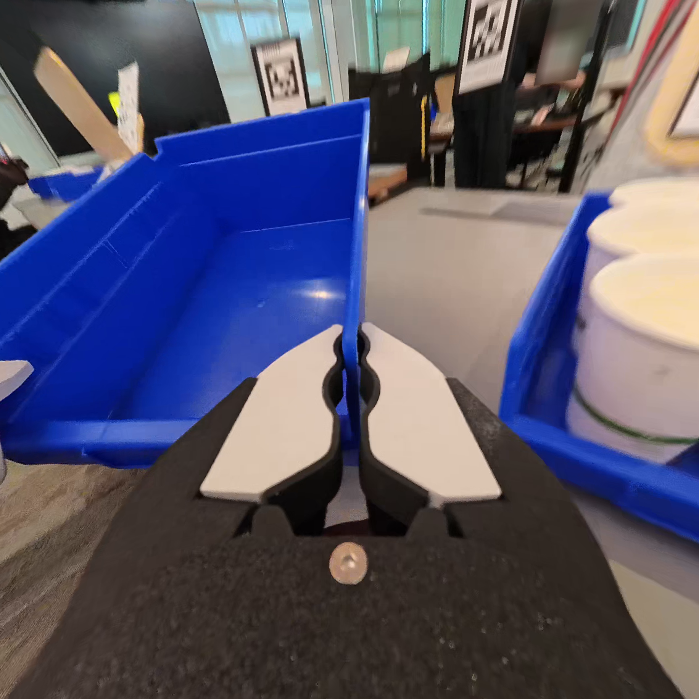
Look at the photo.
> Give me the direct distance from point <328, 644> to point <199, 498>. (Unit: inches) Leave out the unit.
1.4
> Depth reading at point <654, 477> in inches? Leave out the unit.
5.8
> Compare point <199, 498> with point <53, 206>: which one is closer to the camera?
point <199, 498>
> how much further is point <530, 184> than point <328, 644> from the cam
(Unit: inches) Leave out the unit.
94.8
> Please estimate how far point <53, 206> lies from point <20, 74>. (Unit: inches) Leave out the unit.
76.9
